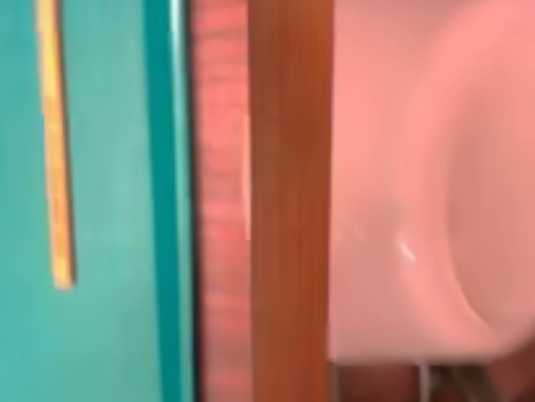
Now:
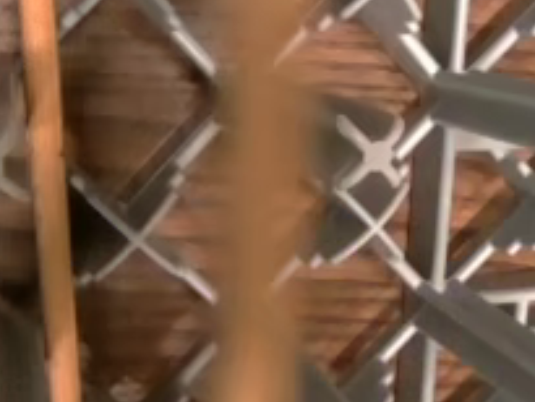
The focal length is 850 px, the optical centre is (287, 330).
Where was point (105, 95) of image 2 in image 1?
out of view
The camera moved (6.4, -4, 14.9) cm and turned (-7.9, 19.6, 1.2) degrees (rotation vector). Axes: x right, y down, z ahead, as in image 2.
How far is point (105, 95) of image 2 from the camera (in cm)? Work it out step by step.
Same point in image 1: out of view, so can't triangulate
Depth ≈ 19.0 cm
